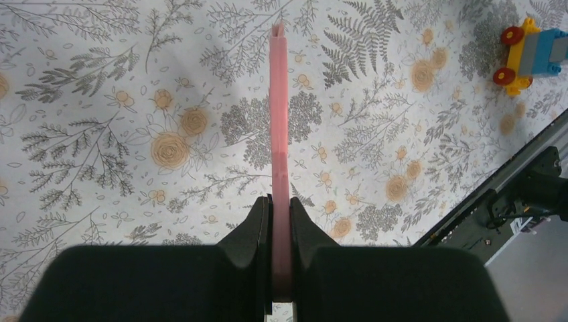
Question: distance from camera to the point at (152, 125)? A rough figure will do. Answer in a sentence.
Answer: From the viewpoint of this photo, the point at (152, 125) is 31 cm away.

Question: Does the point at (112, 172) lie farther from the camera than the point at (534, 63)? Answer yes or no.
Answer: No.

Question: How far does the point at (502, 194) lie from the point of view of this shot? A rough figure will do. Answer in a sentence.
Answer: The scene depth at the point at (502, 194) is 53 cm.

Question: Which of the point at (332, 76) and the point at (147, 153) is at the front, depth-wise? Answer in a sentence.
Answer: Of the point at (332, 76) and the point at (147, 153), the shallower in depth is the point at (147, 153).

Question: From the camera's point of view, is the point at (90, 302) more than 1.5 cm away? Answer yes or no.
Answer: Yes.

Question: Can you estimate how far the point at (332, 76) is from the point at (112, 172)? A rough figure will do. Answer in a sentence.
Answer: The direct distance between the point at (112, 172) and the point at (332, 76) works out to 28 cm.

